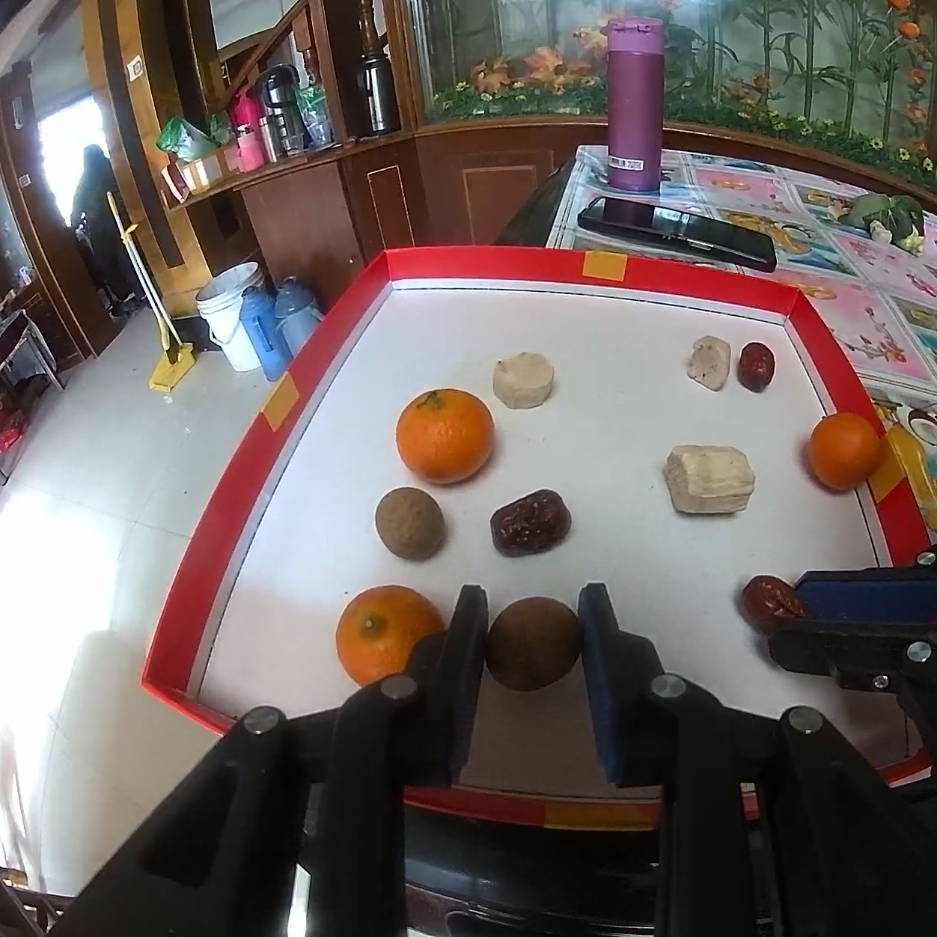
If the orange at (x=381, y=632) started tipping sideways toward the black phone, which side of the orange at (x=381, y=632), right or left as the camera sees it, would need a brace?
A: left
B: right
B
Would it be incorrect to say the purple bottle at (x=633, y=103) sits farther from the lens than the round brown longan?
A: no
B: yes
A
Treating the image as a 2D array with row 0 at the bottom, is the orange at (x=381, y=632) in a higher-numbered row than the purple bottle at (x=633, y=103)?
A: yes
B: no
B
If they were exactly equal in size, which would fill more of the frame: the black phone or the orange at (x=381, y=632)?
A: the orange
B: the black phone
A
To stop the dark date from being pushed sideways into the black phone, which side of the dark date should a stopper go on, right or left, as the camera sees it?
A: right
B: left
A
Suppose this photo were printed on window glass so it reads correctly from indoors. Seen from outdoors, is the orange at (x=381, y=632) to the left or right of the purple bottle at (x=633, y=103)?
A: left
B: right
B
